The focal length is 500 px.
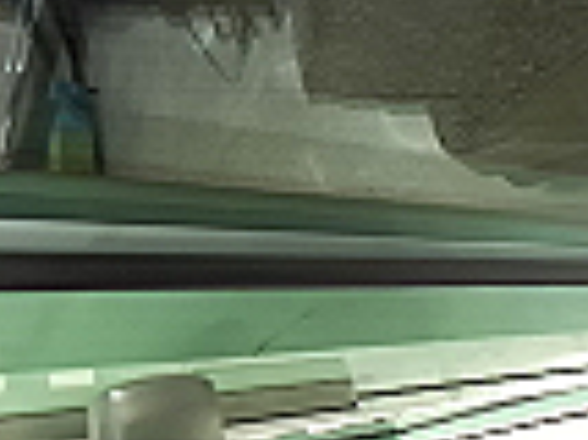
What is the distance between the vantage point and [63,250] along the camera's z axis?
5.61 inches

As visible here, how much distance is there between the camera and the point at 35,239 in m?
0.137

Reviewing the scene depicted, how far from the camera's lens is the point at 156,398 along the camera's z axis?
0.121 metres

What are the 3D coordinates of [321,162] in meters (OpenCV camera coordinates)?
(0.010, -0.021, 0.185)

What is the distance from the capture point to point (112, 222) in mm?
146

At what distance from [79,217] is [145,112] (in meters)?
0.039

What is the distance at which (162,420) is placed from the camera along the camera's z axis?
118mm

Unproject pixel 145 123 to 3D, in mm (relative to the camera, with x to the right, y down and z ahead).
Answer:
(-47, -31, 154)

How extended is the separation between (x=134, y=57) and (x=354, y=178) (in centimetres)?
9.0

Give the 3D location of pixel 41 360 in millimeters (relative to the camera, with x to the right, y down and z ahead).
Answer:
(-83, 46, 154)

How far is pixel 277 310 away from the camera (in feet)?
0.581

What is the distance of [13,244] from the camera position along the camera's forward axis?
0.135 metres

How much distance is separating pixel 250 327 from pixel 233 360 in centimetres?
2.6

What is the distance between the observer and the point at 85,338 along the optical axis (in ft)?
0.502

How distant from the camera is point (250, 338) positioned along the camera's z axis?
187mm
